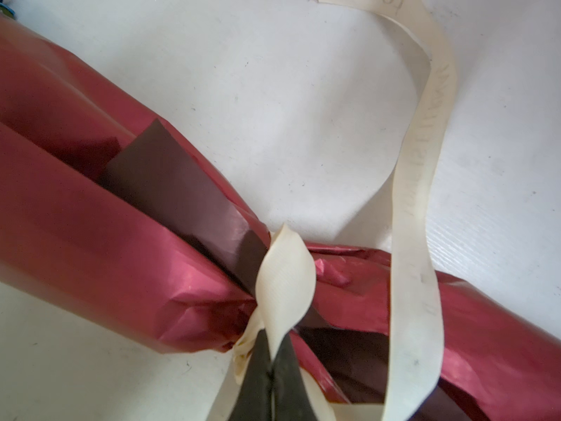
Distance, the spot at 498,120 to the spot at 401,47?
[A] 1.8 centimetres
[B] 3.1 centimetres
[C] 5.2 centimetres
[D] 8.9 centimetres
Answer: D
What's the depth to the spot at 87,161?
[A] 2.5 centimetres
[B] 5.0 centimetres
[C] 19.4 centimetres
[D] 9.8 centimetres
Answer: D
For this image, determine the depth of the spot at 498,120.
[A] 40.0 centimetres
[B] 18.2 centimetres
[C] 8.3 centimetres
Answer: B
